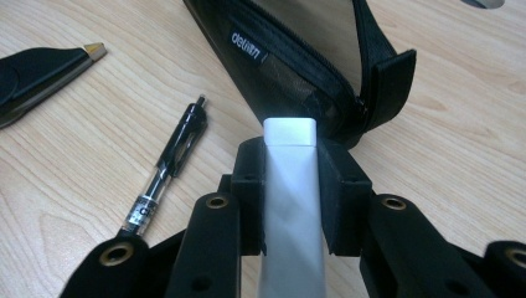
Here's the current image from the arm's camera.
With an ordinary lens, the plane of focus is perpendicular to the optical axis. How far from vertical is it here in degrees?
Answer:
61°
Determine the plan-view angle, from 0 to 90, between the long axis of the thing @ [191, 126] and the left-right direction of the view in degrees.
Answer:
72°
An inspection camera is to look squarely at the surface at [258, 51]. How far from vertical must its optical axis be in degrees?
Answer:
61°
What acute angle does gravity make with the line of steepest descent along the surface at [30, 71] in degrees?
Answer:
84°
